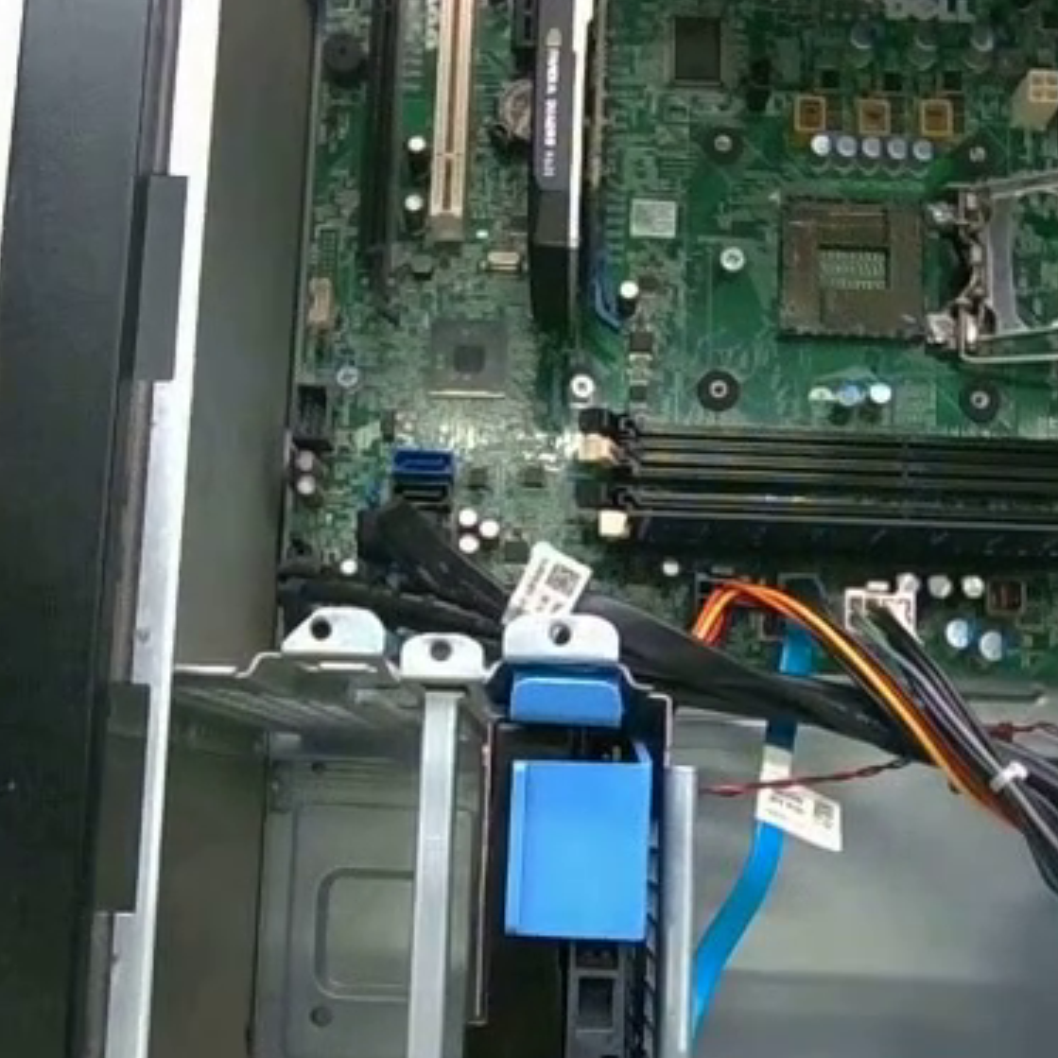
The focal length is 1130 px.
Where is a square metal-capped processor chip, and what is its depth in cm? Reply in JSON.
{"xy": [855, 285], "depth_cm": 32.7}
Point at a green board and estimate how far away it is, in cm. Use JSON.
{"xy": [704, 165], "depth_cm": 33.3}
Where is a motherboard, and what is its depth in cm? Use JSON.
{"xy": [639, 256], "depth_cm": 33.0}
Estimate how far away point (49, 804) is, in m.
0.15
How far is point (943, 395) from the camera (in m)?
0.32
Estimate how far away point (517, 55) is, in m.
0.33
